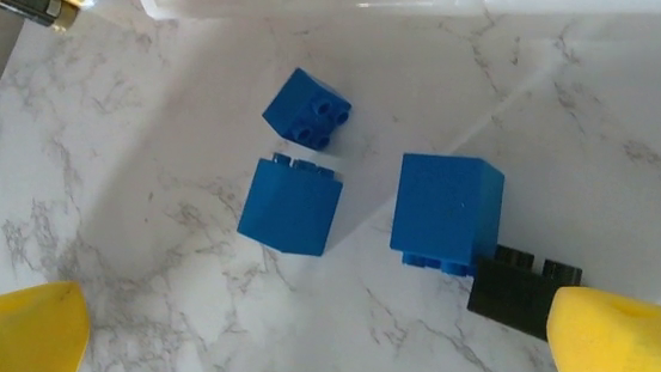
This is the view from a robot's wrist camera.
Query: In this photo, is the gripper on the right or the left side of the blue lego seen at <450, 195>?
Result: left
Query: Is it true that the blue block seen at <308, 109> is more than 30 millimeters off the gripper's pointing axis?
Result: No.
Query: in the photo, does the blue lego seen at <450, 195> have to go down or up to get to the blue block seen at <308, 109>?
Result: up
Query: If the camera-carrying gripper advances 80 millimeters, do the fingertips stop short of the point even with the blue block seen at <308, 109>?
Result: Yes.
